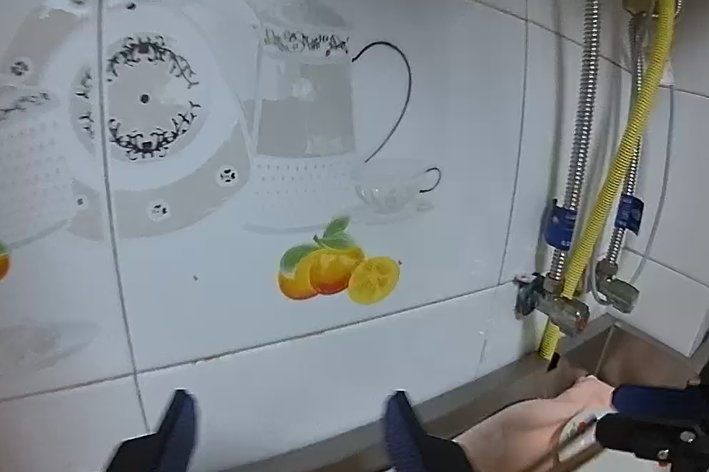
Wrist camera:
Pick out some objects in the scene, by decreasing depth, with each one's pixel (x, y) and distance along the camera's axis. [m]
1. metal valve: [611, 290]; 0.429 m
2. metal valve: [539, 292]; 0.409 m

